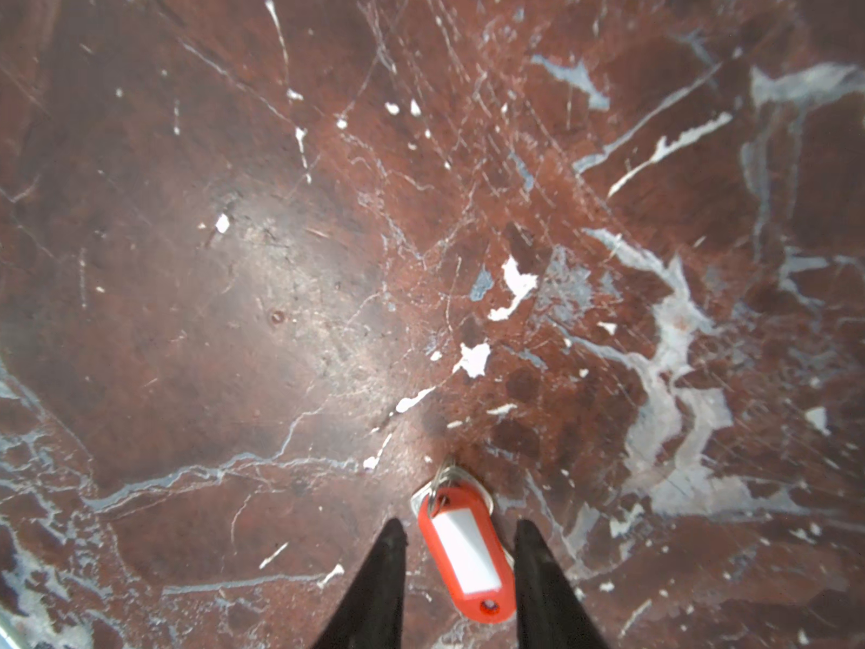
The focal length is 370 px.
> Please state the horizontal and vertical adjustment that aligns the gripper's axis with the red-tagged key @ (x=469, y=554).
Move 0.6 centimeters right and 2.1 centimeters down.
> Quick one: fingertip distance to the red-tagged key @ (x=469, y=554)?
Around 2.3 centimeters to the red-tagged key @ (x=469, y=554).
